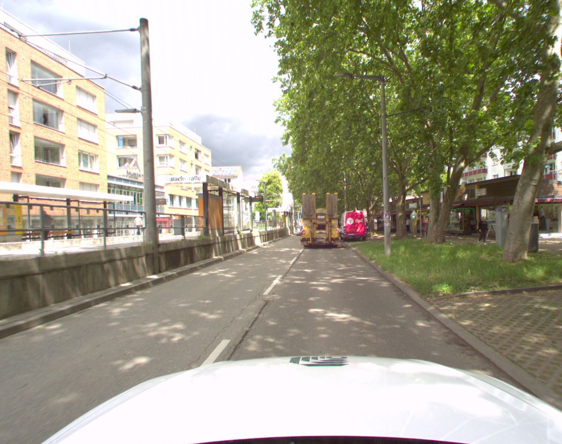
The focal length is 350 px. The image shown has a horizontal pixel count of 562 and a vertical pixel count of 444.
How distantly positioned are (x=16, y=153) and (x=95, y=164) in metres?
8.58

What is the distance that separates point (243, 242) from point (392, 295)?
14.6 metres

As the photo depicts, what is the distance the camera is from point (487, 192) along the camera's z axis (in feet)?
79.2

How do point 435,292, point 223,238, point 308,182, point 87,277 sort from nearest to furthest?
point 435,292 → point 87,277 → point 223,238 → point 308,182

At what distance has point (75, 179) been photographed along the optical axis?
31856 mm

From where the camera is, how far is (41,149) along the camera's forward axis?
31.1m

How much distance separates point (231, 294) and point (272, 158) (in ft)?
112

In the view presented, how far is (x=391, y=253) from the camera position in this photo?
13.1 meters

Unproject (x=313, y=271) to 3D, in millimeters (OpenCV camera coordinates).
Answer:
(1139, 1629, 11543)

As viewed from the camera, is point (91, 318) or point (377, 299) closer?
point (91, 318)

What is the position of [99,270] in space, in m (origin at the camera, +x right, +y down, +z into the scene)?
(-3.82, 1.01, 7.90)

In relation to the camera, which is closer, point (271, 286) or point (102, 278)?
point (102, 278)

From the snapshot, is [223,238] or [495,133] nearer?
[495,133]

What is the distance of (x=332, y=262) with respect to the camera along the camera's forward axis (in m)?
14.3

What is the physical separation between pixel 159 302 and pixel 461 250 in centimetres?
1009

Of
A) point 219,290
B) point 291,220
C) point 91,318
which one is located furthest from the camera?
point 291,220

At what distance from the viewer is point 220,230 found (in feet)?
56.0

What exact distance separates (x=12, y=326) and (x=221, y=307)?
9.97ft

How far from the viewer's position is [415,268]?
363 inches

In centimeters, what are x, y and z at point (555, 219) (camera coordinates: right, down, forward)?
(2018, -15, 2392)

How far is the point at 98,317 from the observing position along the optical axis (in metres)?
6.22

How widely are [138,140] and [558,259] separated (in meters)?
11.8

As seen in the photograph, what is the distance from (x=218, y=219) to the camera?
16684 mm
